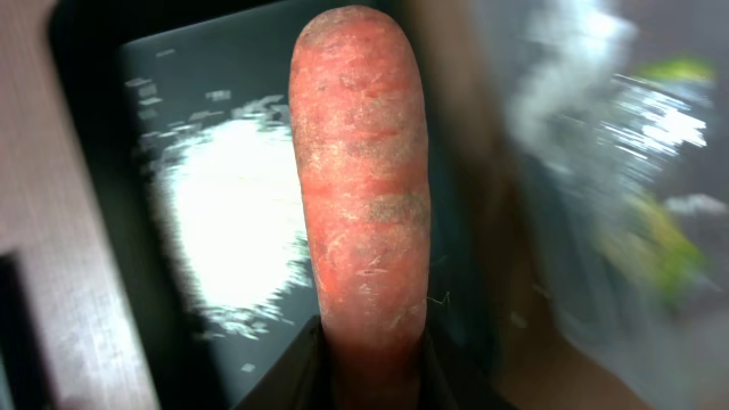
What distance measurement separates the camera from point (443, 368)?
65 mm

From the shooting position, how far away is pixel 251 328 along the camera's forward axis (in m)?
0.238

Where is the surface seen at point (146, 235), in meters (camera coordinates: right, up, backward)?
(-0.136, -0.018, -0.226)

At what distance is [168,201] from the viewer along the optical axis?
0.770 ft

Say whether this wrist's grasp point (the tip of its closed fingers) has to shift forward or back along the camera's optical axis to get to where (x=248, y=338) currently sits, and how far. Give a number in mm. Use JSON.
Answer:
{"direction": "forward", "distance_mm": 143}

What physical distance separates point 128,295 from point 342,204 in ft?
0.591

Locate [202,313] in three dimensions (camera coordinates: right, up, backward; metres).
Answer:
(-0.106, -0.069, -0.236)

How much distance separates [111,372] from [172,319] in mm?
58

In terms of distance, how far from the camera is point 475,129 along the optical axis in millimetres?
248

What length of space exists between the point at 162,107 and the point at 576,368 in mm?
327

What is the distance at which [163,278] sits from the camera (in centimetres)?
23.1

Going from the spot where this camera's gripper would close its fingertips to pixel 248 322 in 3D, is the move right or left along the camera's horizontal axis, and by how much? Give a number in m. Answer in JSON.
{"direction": "left", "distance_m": 0.076}

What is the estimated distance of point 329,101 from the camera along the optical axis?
70mm

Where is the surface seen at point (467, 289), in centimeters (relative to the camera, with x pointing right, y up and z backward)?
(6.7, -5.6, -24.7)

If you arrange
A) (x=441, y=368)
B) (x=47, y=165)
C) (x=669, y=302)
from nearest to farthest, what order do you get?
(x=441, y=368) < (x=47, y=165) < (x=669, y=302)

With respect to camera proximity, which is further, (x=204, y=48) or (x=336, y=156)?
(x=204, y=48)

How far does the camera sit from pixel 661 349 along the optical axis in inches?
9.17

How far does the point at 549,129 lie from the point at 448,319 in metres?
0.139

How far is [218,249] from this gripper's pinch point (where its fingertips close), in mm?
170

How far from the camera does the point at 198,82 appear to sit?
236 millimetres

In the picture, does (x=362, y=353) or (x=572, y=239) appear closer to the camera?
(x=362, y=353)

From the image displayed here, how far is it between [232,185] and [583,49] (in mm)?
234

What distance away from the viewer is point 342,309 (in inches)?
3.00

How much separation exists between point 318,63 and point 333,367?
65 mm

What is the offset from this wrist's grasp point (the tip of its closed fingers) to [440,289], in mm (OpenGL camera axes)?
(49, -22, -150)

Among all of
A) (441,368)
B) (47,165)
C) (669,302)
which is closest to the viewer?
(441,368)

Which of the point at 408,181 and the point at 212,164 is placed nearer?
the point at 408,181
